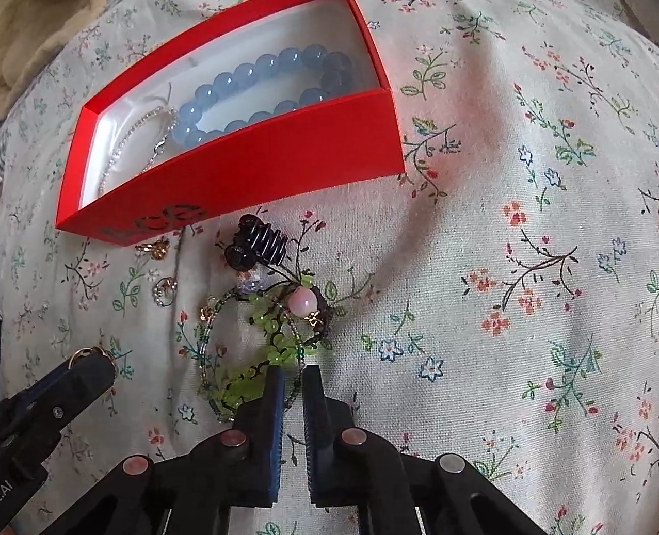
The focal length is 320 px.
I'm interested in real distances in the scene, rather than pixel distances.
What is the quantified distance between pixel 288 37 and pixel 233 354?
151mm

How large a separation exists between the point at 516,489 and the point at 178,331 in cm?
18.0

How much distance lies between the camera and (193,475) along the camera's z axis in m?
0.056

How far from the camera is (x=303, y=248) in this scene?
13.8 cm

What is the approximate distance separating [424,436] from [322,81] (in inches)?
5.54

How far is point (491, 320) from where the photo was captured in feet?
0.367

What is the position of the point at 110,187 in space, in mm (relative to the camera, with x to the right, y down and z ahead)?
(-123, -49, 146)

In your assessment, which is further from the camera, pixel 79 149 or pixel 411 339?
pixel 79 149

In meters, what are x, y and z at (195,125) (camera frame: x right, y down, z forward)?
(-0.059, -0.067, 0.127)

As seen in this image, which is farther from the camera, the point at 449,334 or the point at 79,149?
the point at 79,149

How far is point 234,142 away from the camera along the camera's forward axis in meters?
0.101

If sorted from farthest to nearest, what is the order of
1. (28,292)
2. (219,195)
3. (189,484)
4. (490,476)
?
(28,292) → (219,195) → (490,476) → (189,484)

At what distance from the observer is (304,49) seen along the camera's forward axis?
0.376 ft

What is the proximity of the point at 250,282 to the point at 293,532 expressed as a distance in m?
0.116

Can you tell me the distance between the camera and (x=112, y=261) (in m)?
0.181

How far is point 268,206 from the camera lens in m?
0.151

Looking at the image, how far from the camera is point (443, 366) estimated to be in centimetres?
11.3

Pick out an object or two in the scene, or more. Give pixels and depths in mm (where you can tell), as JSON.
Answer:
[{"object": "black charm", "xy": [260, 248], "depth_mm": 128}, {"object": "green beaded bracelet", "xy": [252, 349]}]
